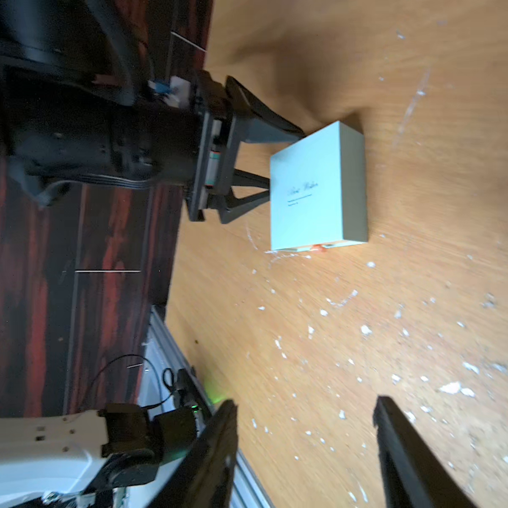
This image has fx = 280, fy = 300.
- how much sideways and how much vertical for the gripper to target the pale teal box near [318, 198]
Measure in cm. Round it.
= right 2 and up 2
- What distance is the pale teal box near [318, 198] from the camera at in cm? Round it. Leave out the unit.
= 24
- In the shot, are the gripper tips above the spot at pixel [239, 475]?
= yes
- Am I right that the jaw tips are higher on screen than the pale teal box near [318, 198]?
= no
